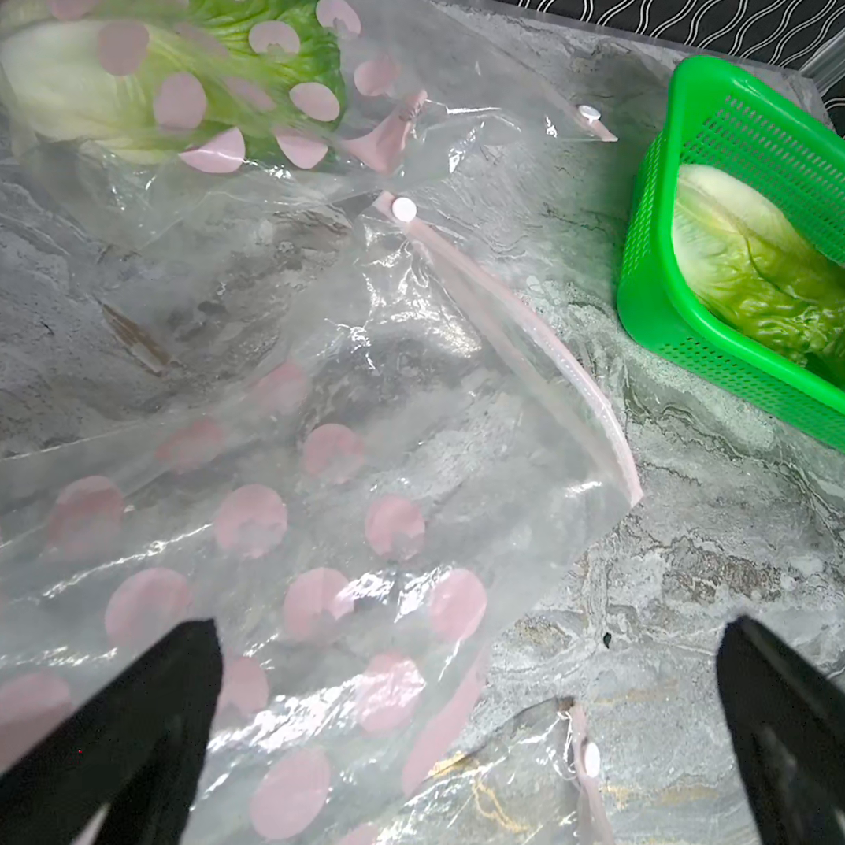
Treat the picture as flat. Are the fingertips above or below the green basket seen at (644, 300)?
Below.
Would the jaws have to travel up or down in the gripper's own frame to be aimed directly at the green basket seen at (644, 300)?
Down.
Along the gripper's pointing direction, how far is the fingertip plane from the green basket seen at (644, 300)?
0.311 m.
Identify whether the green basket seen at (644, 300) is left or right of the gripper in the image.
Right.
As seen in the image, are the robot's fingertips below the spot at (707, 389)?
Yes.
